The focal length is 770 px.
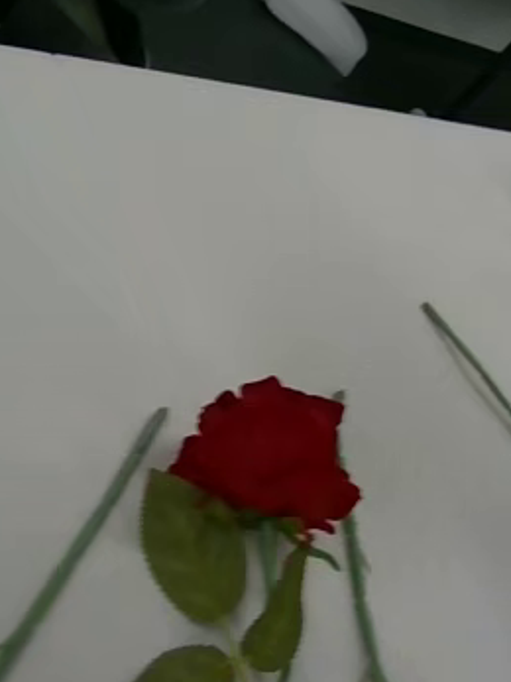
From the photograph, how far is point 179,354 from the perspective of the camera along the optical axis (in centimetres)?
42.1

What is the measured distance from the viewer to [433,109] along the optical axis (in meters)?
2.569

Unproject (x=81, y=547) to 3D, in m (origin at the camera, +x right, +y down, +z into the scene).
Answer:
(-0.075, 0.089, 0.330)

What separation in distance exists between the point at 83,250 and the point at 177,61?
1.638 metres

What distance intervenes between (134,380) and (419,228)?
328mm

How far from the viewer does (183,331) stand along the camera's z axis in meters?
0.433

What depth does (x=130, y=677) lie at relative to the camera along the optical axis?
0.312 m

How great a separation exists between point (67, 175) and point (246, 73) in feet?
5.720

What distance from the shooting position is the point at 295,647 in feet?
1.139

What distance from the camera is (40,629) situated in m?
0.303

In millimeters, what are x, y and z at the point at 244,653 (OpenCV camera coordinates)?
(-5, 136, 337)

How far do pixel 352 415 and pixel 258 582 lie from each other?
5.26 inches

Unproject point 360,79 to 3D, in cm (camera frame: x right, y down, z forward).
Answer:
(32.7, -82.0, 242.0)

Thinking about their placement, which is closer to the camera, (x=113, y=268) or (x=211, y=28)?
(x=113, y=268)

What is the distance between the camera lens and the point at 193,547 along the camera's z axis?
13.46 inches

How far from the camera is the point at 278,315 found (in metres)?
0.481

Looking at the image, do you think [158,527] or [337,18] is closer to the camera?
[158,527]

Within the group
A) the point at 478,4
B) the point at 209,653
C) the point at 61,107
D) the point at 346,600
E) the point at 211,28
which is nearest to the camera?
the point at 209,653

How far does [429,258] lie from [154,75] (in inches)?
9.99

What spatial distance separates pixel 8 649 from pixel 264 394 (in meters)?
0.151

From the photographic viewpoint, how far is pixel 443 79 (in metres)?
2.741

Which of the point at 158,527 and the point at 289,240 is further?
the point at 289,240

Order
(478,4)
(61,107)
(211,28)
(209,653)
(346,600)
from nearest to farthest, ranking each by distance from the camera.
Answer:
(209,653) → (346,600) → (61,107) → (211,28) → (478,4)
